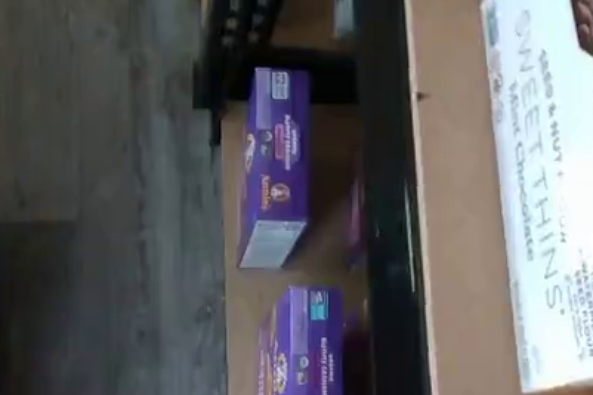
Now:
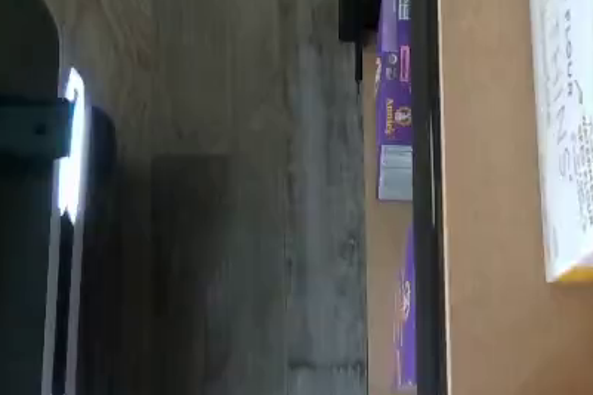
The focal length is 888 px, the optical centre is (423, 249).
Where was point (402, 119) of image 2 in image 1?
[278, 195]
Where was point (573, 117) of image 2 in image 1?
[567, 262]
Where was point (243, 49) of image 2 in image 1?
[91, 113]
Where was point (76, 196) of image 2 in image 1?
out of view
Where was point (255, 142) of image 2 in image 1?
[104, 209]
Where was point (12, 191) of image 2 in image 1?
out of view
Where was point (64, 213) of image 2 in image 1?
out of view
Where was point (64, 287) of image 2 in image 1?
out of view
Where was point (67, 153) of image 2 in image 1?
out of view
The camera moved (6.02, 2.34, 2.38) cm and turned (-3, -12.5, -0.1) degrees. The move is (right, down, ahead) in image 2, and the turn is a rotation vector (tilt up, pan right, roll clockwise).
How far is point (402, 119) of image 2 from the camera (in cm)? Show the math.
In image 1: (278, 195)
Lens distortion: small
Corrected for the turn = (278, 195) rotated by (3, 12.5, 0.1) degrees = (473, 149)
Shift in x = 473 − 402 = 71 px
Pixels from centre = 473 − 423 = 50 px
Depth = (focal length × move right − pixels from centre × move ahead) / shift = (888 × 6.02 − 50 × 2.38) / 71 = (5345.76 − 119) / 71 = 5226.76 / 71 = 73.6 cm
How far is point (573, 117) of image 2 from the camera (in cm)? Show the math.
In image 1: (567, 262)
Lens distortion: small
Corrected for the turn = (567, 262) rotated by (3, 12.5, 0.1) degrees = (777, 215)
Shift in x = 777 − 573 = 204 px
Pixels from centre = 777 − 423 = 354 px
Depth = (focal length × move right − pixels from centre × move ahead) / shift = (888 × 6.02 − 354 × 2.38) / 204 = (5345.76 − 842.52) / 204 = 4503.24 / 204 = 22.1 cm
